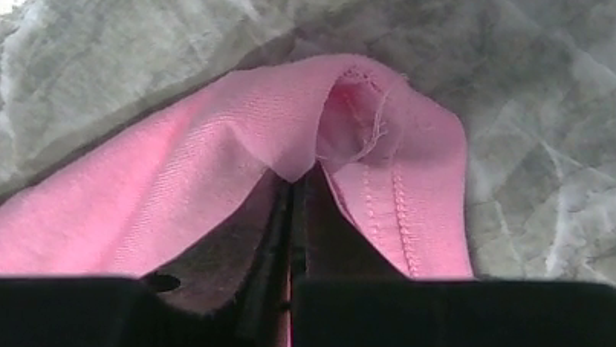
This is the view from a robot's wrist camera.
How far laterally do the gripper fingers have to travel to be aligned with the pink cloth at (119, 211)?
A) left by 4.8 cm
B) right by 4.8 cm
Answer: A)
